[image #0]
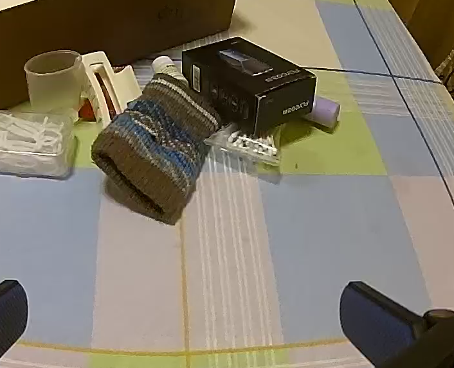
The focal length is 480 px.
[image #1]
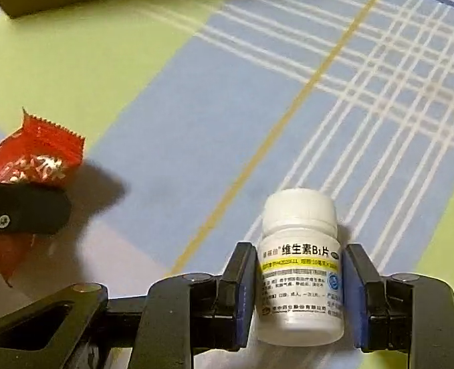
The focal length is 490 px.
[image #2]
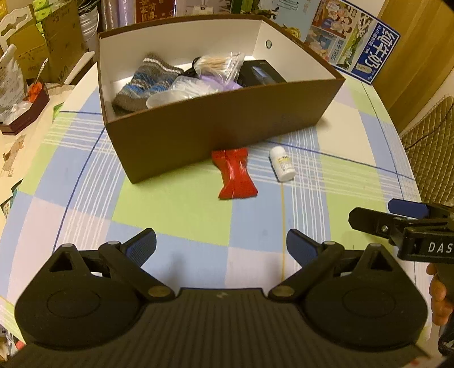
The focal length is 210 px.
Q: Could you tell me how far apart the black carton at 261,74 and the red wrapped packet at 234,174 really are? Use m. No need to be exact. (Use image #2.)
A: 0.21 m
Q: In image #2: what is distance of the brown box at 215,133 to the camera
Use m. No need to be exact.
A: 0.25 m
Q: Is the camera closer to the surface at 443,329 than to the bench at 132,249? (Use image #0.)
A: yep
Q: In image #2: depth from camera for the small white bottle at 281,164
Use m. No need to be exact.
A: 0.29 m
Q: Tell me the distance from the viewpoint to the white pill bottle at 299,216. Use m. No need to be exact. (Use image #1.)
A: 0.14 m
